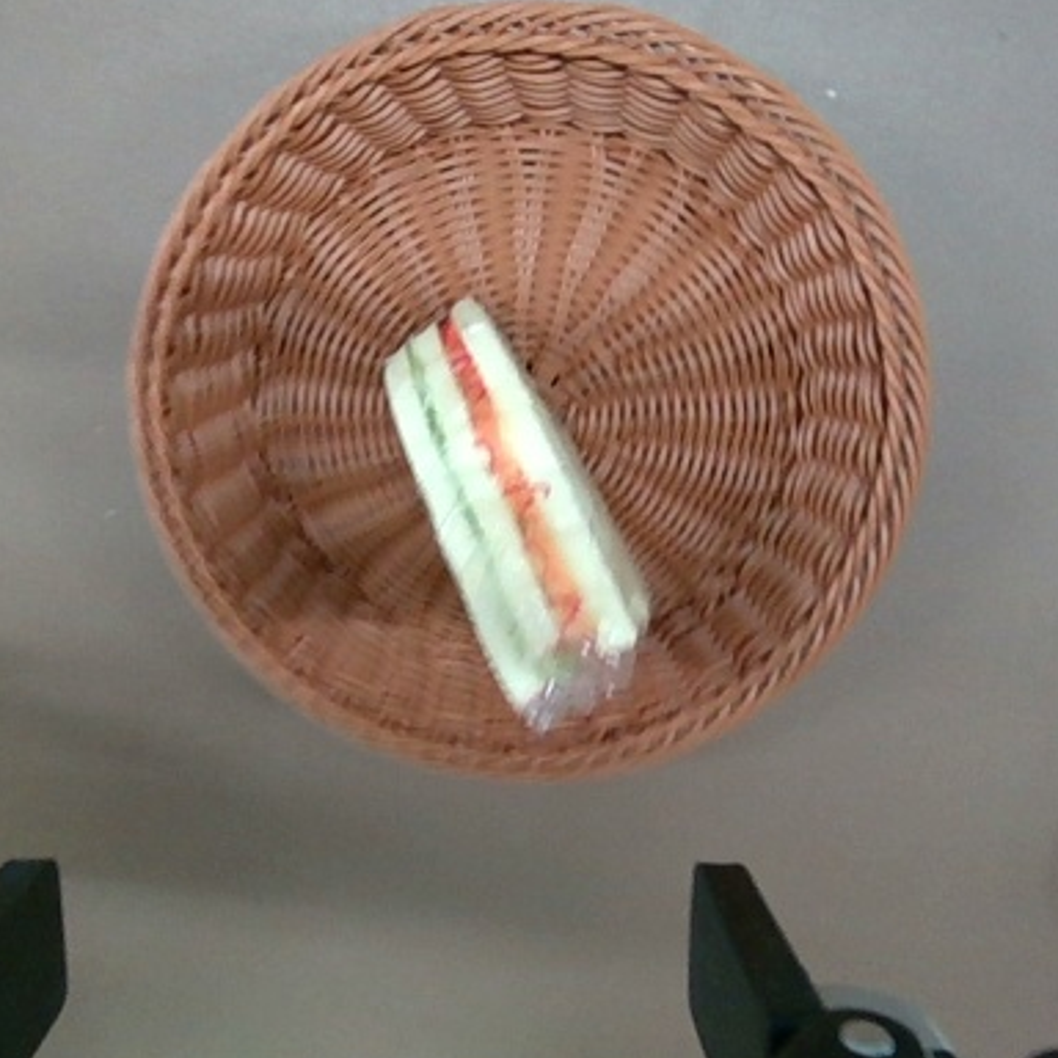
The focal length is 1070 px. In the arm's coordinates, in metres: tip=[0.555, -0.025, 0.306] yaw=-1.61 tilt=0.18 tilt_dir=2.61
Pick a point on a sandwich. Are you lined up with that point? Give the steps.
Sandwich: pixel (508, 505)
Spot straight below the gripper: (479, 482)
Error right in the image ≈ 0.010 m
Error up in the image ≈ -0.006 m
Image right, in the arm's axes = (cos(yaw), sin(yaw)) = (cos(-1.61), sin(-1.61)) = (-0.039, -0.999)
Image up, in the arm's axes = (-sin(yaw), cos(yaw)) = (0.999, -0.039)
Move = error right · image right + error up · image up = 0.010 · (-0.039, -0.999) + (-0.006) · (0.999, -0.039) = (-0.006, -0.010) m
Target = tip + move = (0.555, -0.025) + (-0.006, -0.010) = (0.549, -0.035) m
Length of the move = √((-0.006)² + (-0.010)²) = 0.012 m
Lined up (within 0.02 m)? 0.012 < 0.02, so yes
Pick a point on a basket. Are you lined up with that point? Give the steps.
Basket: pixel (265, 411)
Spot straight below the gripper: (479, 482)
Error right in the image ≈ -0.093 m
Error up in the image ≈ 0.009 m
Image right, in the arm's axes = (cos(yaw), sin(yaw)) = (cos(-1.61), sin(-1.61)) = (-0.039, -0.999)
Image up, in the arm's axes = (-sin(yaw), cos(yaw)) = (0.999, -0.039)
Move = error right · image right + error up · image up = -0.093 · (-0.039, -0.999) + 0.009 · (0.999, -0.039) = (0.013, 0.093) m
Target = tip + move = (0.555, -0.025) + (0.013, 0.093) = (0.568, 0.068) m
Length of the move = √(0.013² + 0.093²) = 0.094 m
Lined up (within 0.02 m)? 0.094 ≥ 0.02, so no
